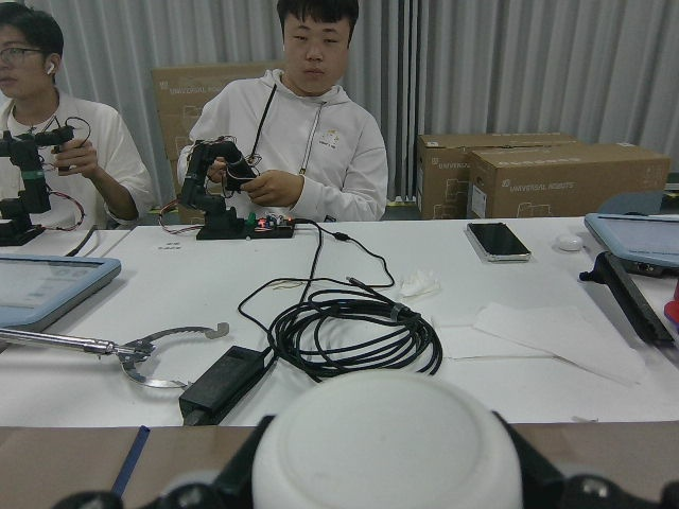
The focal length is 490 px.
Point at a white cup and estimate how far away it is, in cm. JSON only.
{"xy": [386, 439], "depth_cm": 11.3}
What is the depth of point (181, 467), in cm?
39.1
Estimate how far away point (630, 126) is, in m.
3.166
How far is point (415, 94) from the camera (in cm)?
308.6
